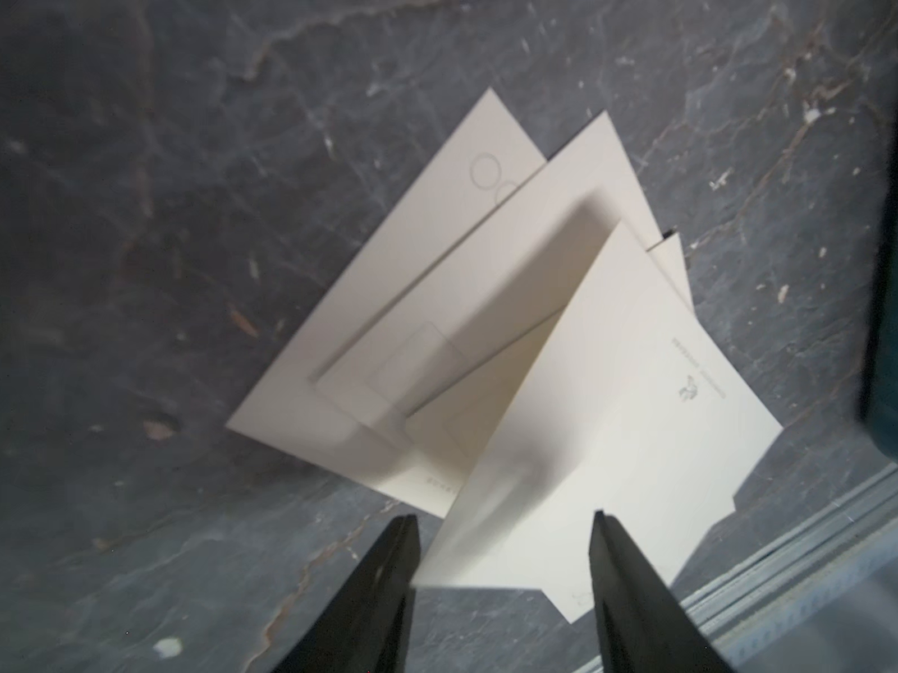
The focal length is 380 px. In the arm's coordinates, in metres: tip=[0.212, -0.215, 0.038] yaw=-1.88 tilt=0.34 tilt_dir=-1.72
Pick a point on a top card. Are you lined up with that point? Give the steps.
Top card: at (615, 408)
Where the gripper would land: (490, 508)
Error right in the picture ≈ 0.042 m
Error up in the picture ≈ 0.017 m
Picture right, in the arm's axes = (cos(yaw), sin(yaw)) = (cos(-1.88), sin(-1.88)) = (-0.304, -0.953)
Picture up, in the arm's axes = (-sin(yaw), cos(yaw)) = (0.953, -0.304)
Move = error right × picture right + error up × picture up = 0.042 × (-0.304, -0.953) + 0.017 × (0.953, -0.304) = (0.003, -0.045) m
Target = tip + move = (0.212, -0.215) + (0.003, -0.045) = (0.215, -0.260) m
Length of the move = √(0.003² + (-0.045)²) = 0.045 m
Lined up (within 0.02 m)? 0.045 ≥ 0.02, so no
